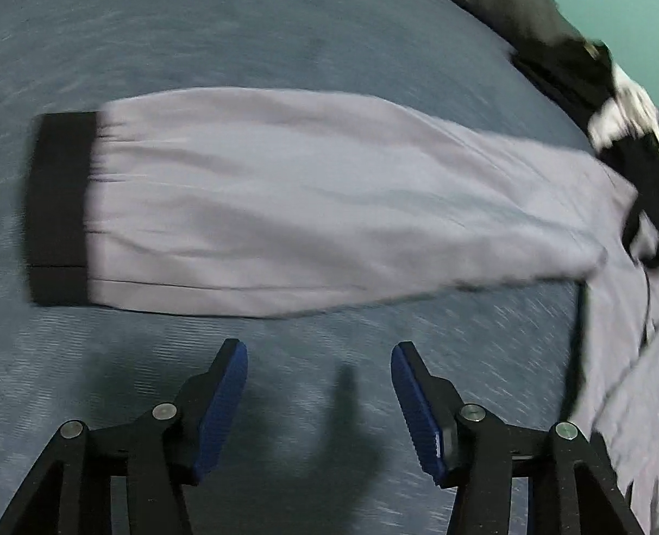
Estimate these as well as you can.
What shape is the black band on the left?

It is roughly a tall, narrow rectangle.

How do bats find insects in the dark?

Most insect-eating bats use echolocation, listening for echoes of their calls.

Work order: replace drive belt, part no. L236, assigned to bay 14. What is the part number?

L236

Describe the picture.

A two-fingered gripper with blue pads is near a light grey sleeve with a black cuff, laid out on a dark blue-grey surface.

Which would the camera see as farther away: the spot at (368, 16) or the spot at (183, 125)?

The spot at (368, 16) lies farther out.

Of the two, the black cuff at (59, 208) and the spot at (404, 200), which one is farther back?

My answer is the spot at (404, 200).

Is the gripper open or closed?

Open

